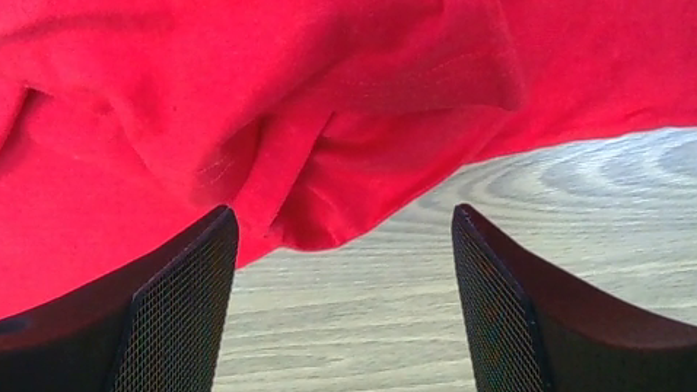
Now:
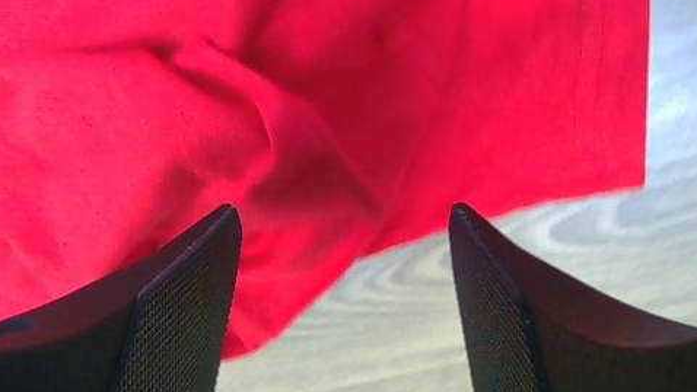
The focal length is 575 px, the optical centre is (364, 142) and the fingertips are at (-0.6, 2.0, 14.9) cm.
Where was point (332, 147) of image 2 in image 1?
[499, 25]
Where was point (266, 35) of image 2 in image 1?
out of view
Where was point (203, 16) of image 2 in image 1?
out of view
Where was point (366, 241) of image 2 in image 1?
[478, 146]
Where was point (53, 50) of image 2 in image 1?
out of view
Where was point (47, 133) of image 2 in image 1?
out of view
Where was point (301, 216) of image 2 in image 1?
[432, 103]
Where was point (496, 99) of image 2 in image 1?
[637, 11]
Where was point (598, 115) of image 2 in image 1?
out of view
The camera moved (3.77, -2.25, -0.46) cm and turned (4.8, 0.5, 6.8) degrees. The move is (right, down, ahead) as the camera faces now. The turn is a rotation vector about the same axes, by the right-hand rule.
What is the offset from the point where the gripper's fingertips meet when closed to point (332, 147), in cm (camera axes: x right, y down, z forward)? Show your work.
Same point in image 1: (499, 25)
Lens distortion: small
Corrected for the turn = (499, 25) rotated by (-4.8, -0.5, -6.8) degrees = (480, 60)
Disparity in x = 480 - 332 = 148 px
Pixels from centre = 480 - 364 = 116 px
Depth = (focal length * move right - pixels from centre * move ahead) / disparity = (575 * 3.77 - 116 * (-0.46)) / 148 = (2167.75 - (-53.36)) / 148 = 2221.11 / 148 = 15.0 cm
Right of the camera = (x - centre x) * depth / focal length = (332 - 364) * 15.0 / 575 = -0.8 cm
Down from the camera = (y - centre y) * depth / focal length = (147 - 142) * 15.0 / 575 = 0.1 cm
Offset = (right, down, depth) - fingertips = (-0.8, 0.1, 15.0) - (-0.6, 2.0, 14.9) = (-0.2, -1.9, 0.1) cm
Between the fingers? maybe
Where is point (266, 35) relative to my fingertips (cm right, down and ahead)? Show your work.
Same point in image 1: out of view, so can't triangulate
Depth by eye ~ 14.5 cm
Right of the camera = (x - centre x) * depth / focal length = (266 - 364) * 14.5 / 575 = -2.5 cm
Down from the camera = (y - centre y) * depth / focal length = (35 - 142) * 14.5 / 575 = -2.7 cm
Offset = (right, down, depth) - fingertips = (-2.5, -2.7, 14.5) - (-0.6, 2.0, 14.9) = (-1.9, -4.7, -0.4) cm
Between the fingers? no
